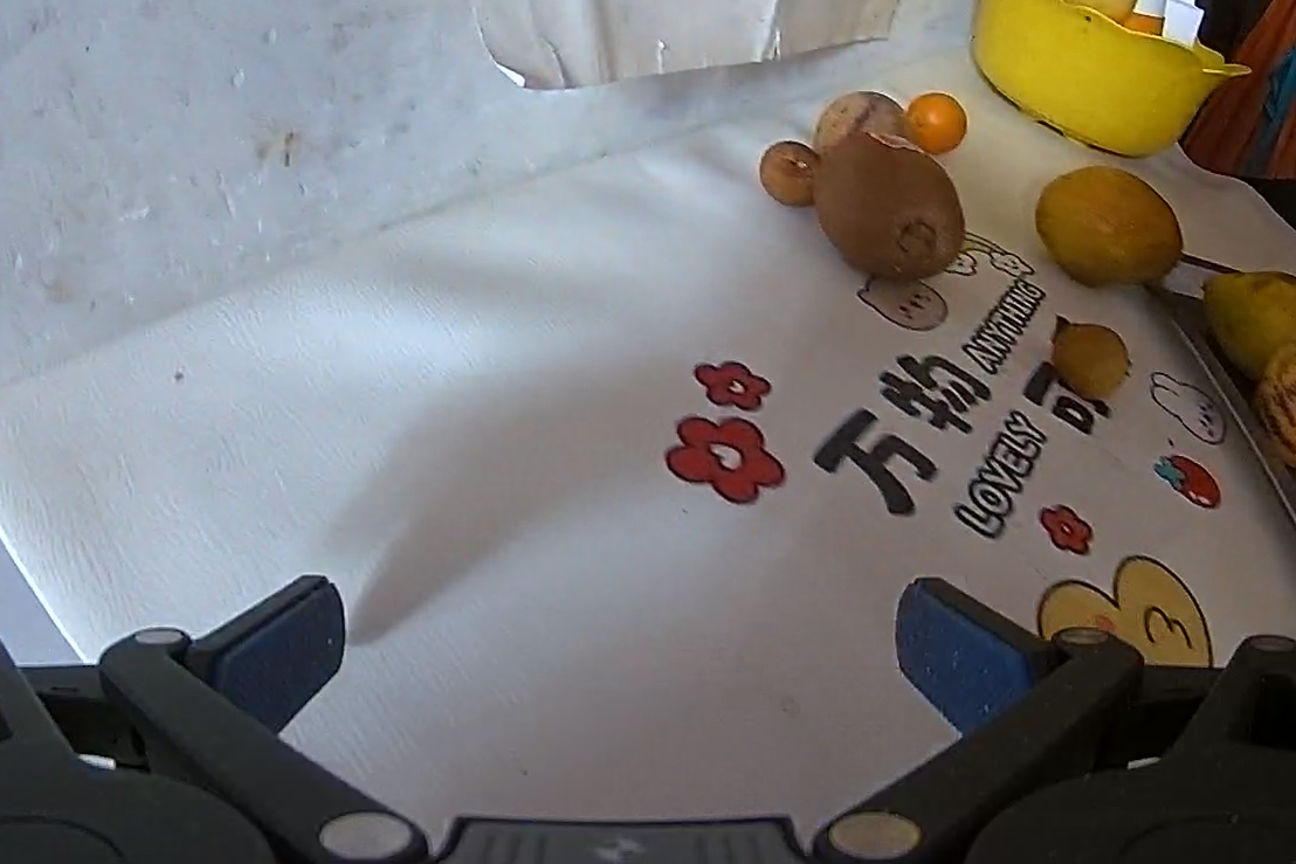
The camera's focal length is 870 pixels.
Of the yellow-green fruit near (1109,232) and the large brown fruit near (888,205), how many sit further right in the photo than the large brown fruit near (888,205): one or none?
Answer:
one
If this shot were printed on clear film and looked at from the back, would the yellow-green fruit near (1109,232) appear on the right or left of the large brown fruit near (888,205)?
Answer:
left
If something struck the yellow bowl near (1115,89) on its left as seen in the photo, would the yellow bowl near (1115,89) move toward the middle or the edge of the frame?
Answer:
the edge
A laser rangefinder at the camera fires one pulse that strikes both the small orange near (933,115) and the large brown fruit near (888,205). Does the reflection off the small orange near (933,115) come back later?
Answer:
yes
